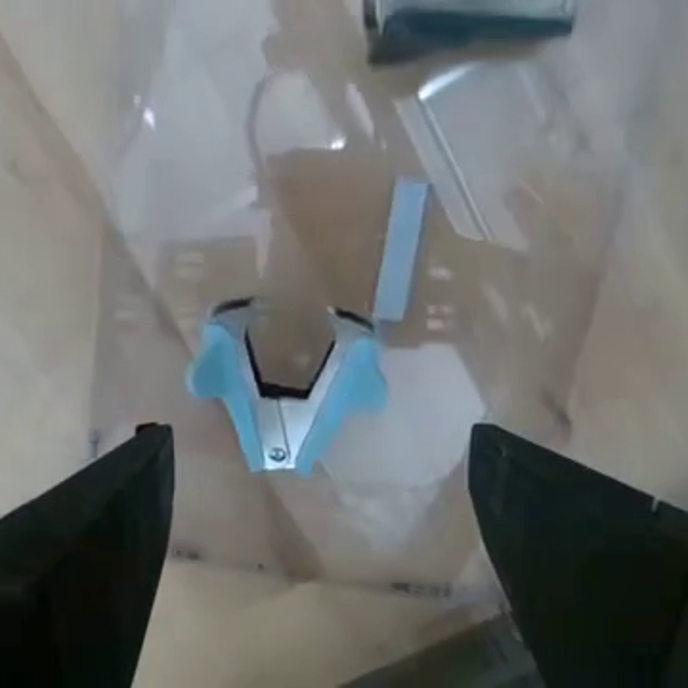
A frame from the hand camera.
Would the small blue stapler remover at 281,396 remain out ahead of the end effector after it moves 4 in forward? no
